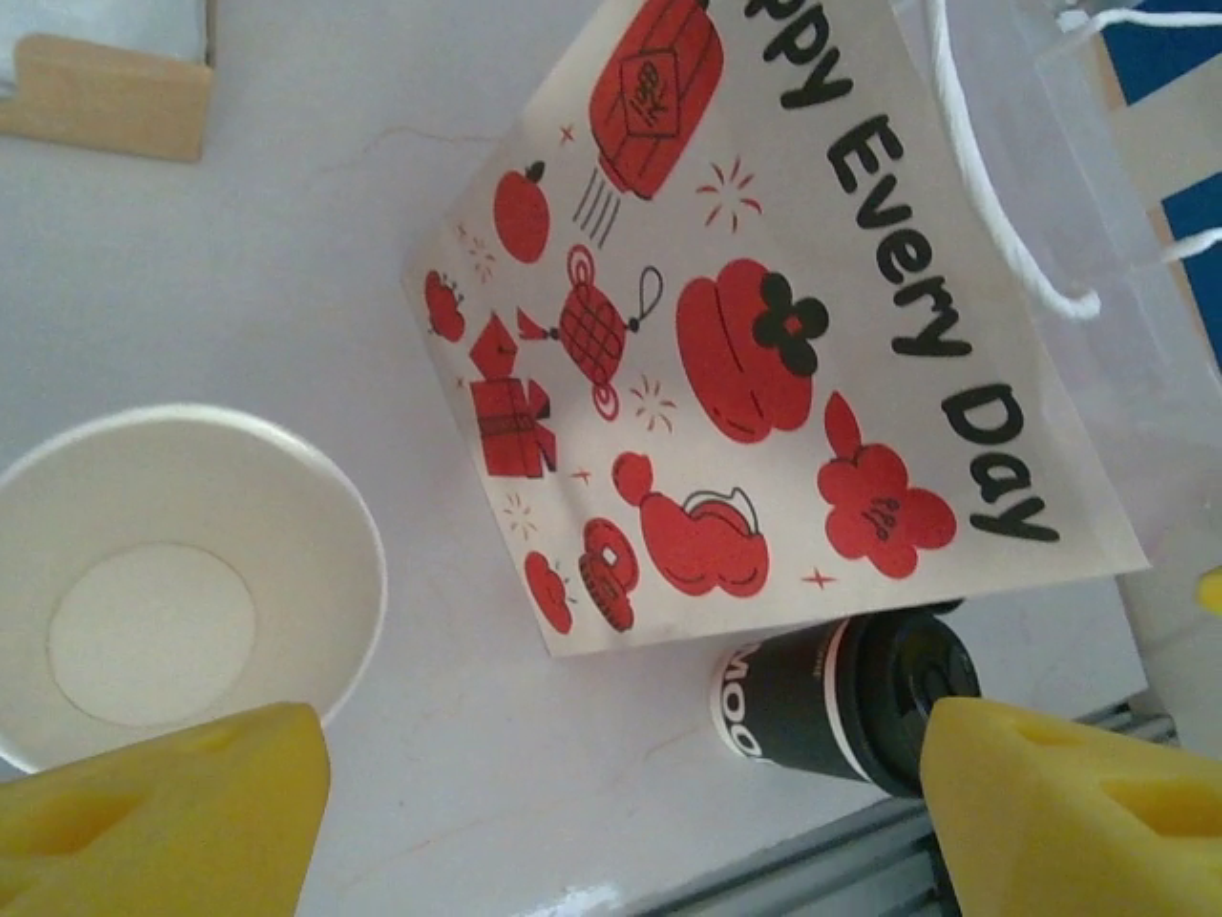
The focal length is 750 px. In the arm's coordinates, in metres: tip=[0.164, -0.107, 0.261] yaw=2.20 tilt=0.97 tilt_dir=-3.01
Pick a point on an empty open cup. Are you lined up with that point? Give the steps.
Empty open cup: pixel (182, 595)
Going straight down, the gripper lands at: (257, 739)
Gap right in the picture ≈ -0.037 m
Gap up in the picture ≈ 0.050 m
Picture right, in the arm's axes = (cos(yaw), sin(yaw)) = (cos(2.20), sin(2.20)) = (-0.589, 0.808)
Picture up, in the arm's axes = (-sin(yaw), cos(yaw)) = (-0.808, -0.589)
Move = gap right × picture right + gap up × picture up = -0.037 × (-0.589, 0.808) + 0.050 × (-0.808, -0.589) = (-0.019, -0.059) m
Target = tip + move = (0.164, -0.107) + (-0.019, -0.059) = (0.145, -0.166) m
Length of the move = √((-0.019)² + (-0.059)²) = 0.062 m
Lined up (within 0.02 m)? 0.062 ≥ 0.02, so no
